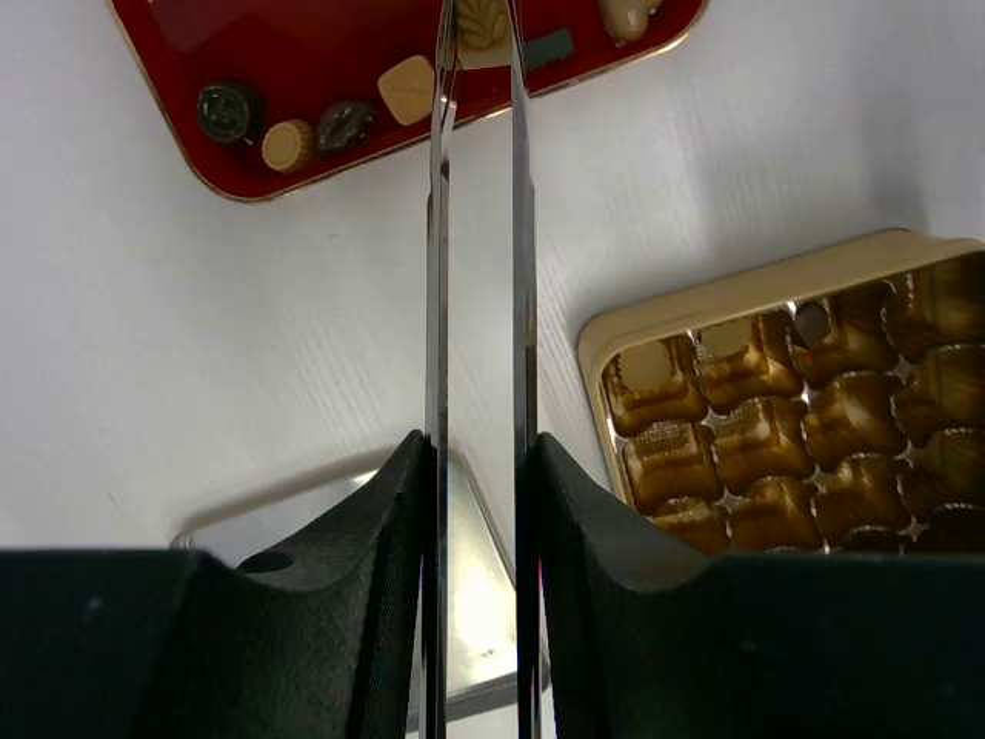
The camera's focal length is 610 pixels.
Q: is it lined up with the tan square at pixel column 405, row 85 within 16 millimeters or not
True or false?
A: False
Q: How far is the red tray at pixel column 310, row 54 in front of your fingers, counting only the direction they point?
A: 20.0 centimeters
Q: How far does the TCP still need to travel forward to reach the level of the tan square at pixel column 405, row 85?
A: 18.1 centimeters
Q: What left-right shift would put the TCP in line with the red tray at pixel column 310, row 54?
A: Left: 7.7 centimeters
